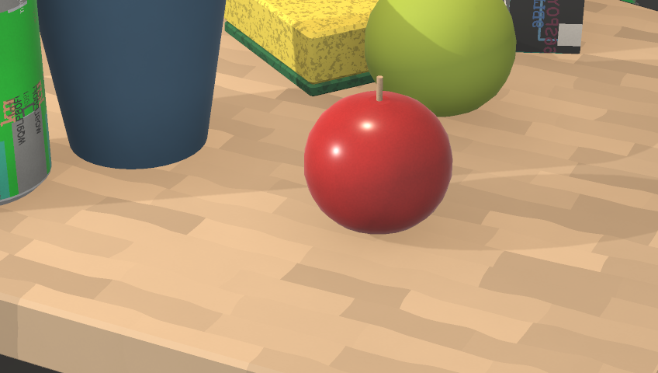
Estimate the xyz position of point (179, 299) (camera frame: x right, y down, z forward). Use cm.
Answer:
(-5.8, 4.4, 59.1)

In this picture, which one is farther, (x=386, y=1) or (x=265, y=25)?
(x=265, y=25)

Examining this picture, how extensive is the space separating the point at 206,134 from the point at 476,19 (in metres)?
0.135

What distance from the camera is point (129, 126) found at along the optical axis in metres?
0.673

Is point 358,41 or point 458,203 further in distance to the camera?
point 358,41

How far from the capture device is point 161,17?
64.4cm

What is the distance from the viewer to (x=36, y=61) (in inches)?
25.38

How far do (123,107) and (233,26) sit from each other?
166mm

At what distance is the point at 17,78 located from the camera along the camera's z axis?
634 mm

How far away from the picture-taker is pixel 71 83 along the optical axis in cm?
66.9

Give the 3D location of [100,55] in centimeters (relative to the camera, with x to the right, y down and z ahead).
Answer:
(-9.7, -5.6, 65.2)

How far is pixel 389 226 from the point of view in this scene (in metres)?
0.617

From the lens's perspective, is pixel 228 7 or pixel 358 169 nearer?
pixel 358 169

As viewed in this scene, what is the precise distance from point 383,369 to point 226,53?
0.970 feet

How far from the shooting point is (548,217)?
0.649 metres

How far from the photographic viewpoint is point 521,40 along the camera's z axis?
802 millimetres

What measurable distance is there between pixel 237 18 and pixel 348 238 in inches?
8.50
